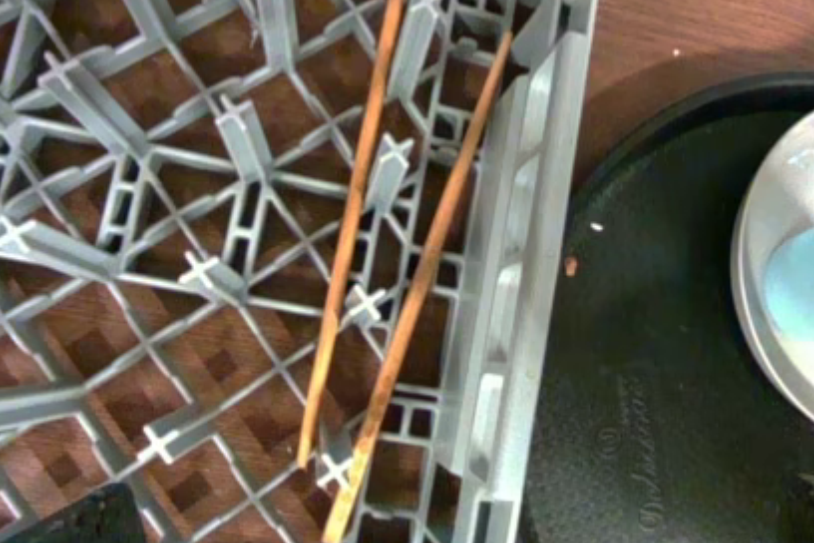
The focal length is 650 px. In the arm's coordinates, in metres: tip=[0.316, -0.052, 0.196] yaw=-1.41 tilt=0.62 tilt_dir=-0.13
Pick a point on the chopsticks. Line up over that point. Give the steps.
Chopsticks: pixel (348, 244)
Going straight down, the gripper lands at: (372, 421)
Offset right in the image ≈ -0.013 m
Offset up in the image ≈ 0.074 m
Image right, in the arm's axes = (cos(yaw), sin(yaw)) = (cos(-1.41), sin(-1.41)) = (0.160, -0.987)
Image up, in the arm's axes = (-sin(yaw), cos(yaw)) = (0.987, 0.160)
Move = offset right × image right + offset up × image up = -0.013 × (0.160, -0.987) + 0.074 × (0.987, 0.160) = (0.071, 0.025) m
New position = tip + move = (0.316, -0.052) + (0.071, 0.025) = (0.387, -0.027) m
Length of the move = √(0.071² + 0.025²) = 0.075 m
Already lined up (within 0.02 m)? 0.075 ≥ 0.02, so no
